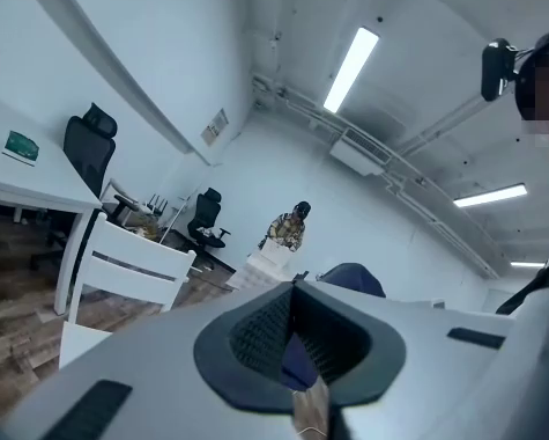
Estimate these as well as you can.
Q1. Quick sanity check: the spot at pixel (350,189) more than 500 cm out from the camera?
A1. no

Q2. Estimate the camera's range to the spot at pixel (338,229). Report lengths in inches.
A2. approximately 122.9 in

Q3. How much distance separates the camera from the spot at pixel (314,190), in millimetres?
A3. approximately 3156 mm

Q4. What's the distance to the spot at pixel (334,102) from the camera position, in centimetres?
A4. approximately 181.5 cm

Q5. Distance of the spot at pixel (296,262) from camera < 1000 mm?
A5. no

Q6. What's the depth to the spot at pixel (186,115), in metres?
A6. approximately 1.796 m

